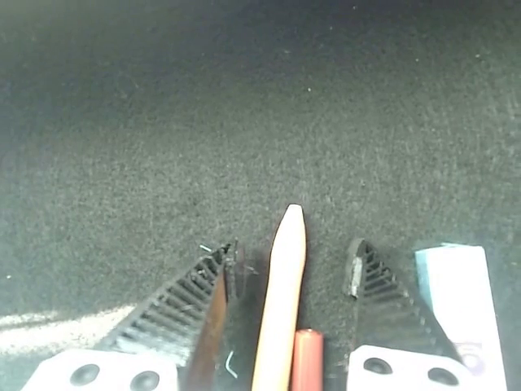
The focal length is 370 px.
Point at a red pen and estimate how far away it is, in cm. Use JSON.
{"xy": [307, 358], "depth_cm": 12.7}
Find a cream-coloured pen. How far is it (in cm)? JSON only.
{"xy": [285, 281], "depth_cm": 13.0}
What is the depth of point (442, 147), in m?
0.14
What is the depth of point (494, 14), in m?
0.15
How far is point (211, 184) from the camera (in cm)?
15.5
